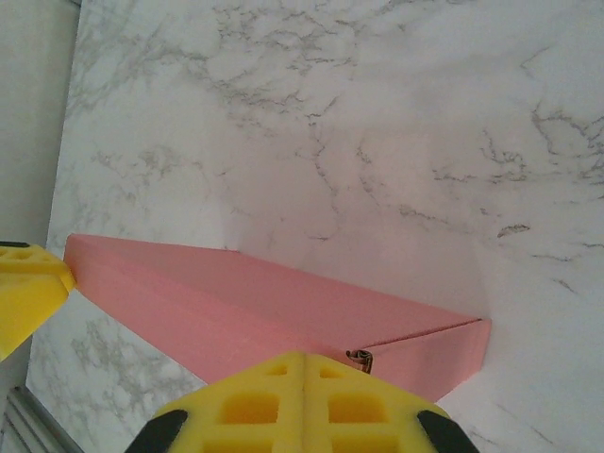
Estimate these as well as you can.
Relative to the end effector, the paper box at x=245, y=307 falls on the left.
Along the gripper's pointing direction, the paper box at x=245, y=307 lies ahead of the fingertips by 3.0 cm.
